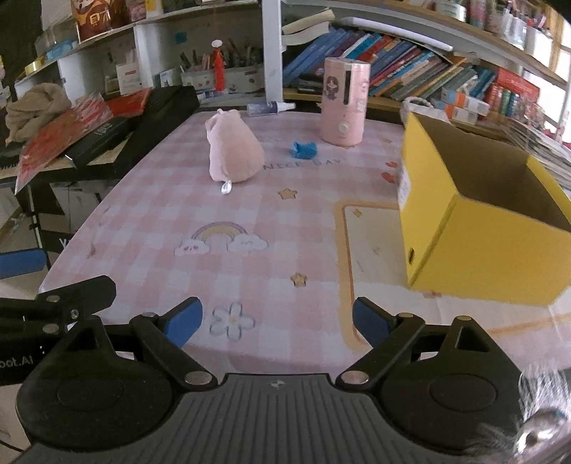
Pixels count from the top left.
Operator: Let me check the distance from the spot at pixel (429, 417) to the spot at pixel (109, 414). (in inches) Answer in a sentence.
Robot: A straight line from the spot at pixel (429, 417) to the spot at pixel (109, 414) would be 2.6 inches long.
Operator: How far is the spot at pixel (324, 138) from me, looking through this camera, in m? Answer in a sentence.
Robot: The depth of the spot at pixel (324, 138) is 0.475 meters.
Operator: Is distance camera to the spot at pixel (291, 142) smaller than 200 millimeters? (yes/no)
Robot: No.
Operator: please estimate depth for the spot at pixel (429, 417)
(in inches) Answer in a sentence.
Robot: The spot at pixel (429, 417) sits 1.5 inches from the camera.
